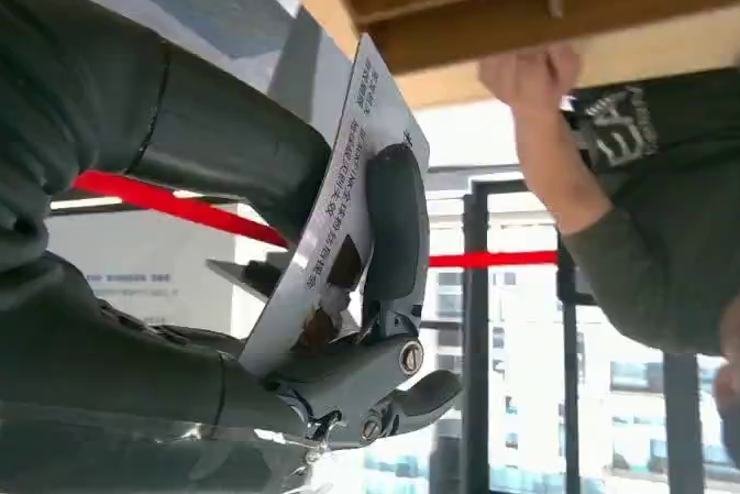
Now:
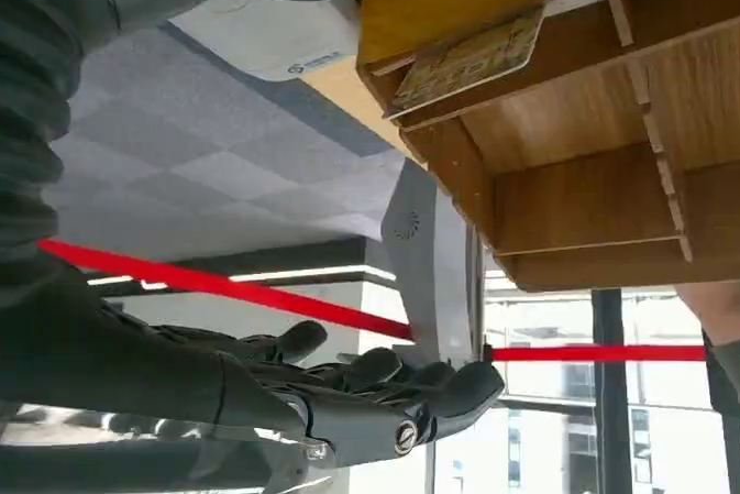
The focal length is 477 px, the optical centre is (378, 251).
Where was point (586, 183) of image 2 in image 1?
out of view
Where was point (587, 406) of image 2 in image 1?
[454, 322]
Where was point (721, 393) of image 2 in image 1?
[566, 289]
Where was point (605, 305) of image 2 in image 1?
[474, 234]
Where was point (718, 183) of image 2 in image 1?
out of view
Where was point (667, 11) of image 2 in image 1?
out of view
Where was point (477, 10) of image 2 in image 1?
out of view
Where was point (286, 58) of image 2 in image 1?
out of view
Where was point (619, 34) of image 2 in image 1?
out of view
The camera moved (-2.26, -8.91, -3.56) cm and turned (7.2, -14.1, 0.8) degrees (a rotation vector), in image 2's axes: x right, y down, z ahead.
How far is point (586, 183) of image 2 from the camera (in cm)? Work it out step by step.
In image 1: out of view, so can't triangulate
Depth ≈ 26.0 cm
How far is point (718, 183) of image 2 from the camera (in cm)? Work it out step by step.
In image 1: out of view, so can't triangulate
Depth ≈ 24.0 cm
